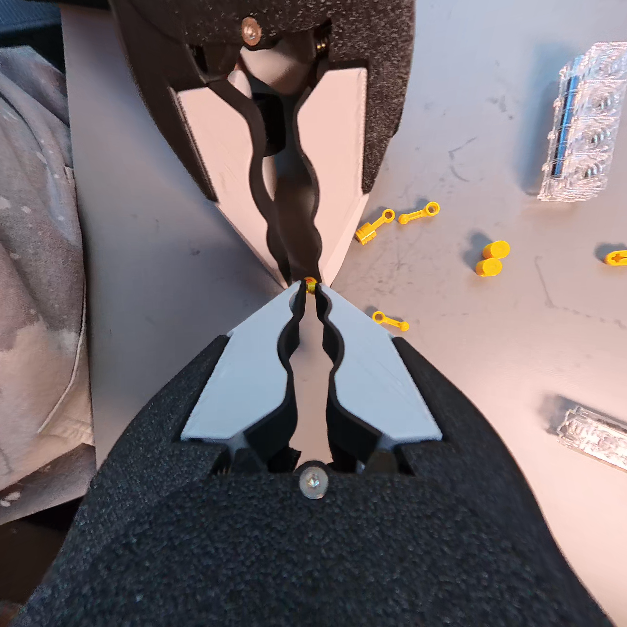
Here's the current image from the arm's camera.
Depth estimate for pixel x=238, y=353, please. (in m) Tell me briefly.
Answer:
Around 0.089 m.
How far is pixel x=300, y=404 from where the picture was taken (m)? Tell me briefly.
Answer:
0.178 m, roughly.
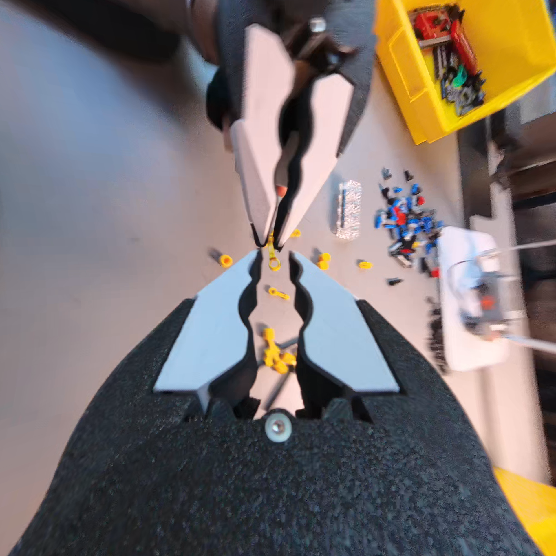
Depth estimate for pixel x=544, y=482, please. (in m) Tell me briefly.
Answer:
Around 0.435 m.
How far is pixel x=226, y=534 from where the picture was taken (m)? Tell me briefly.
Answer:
0.038 m, roughly.
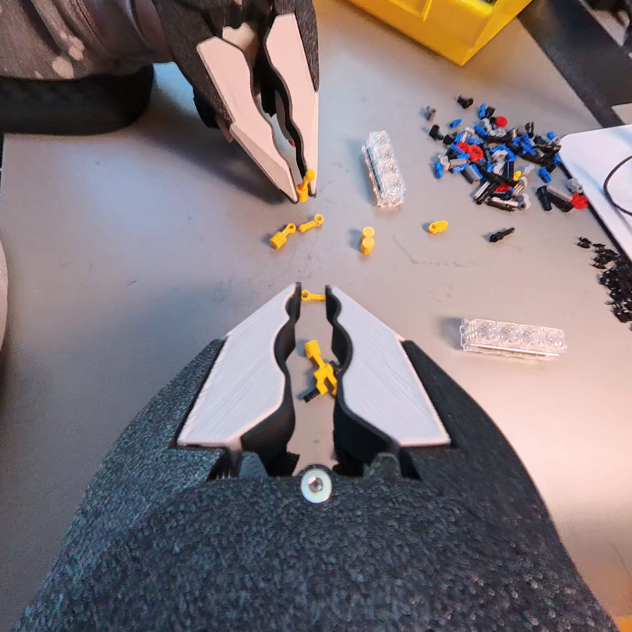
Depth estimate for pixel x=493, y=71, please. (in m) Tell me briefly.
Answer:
Around 0.306 m.
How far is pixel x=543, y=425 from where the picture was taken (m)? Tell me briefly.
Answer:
0.187 m, roughly.
